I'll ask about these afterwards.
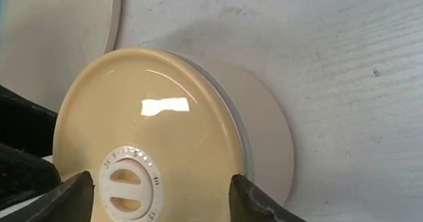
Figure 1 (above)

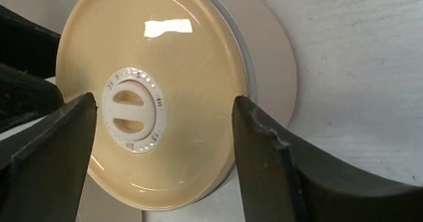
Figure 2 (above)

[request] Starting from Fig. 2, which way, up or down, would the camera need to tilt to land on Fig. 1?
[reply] up
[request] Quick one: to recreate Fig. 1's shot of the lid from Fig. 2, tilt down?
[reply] no
